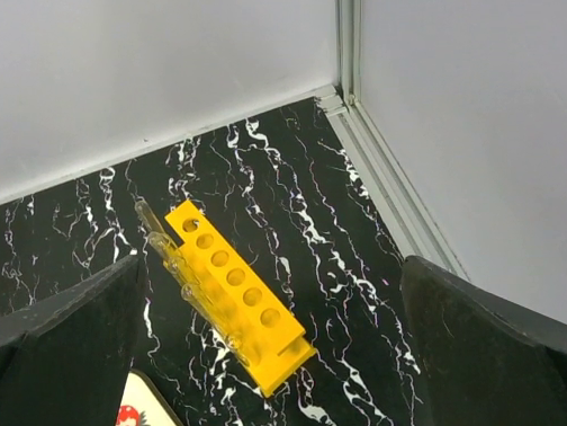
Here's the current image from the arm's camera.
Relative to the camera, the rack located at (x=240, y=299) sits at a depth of 49 cm.
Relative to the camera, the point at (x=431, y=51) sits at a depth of 49 cm.
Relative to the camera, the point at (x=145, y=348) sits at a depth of 57 cm.
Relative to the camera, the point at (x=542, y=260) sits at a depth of 43 cm.
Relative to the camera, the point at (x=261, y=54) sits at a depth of 69 cm.
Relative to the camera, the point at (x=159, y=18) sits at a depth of 59 cm.
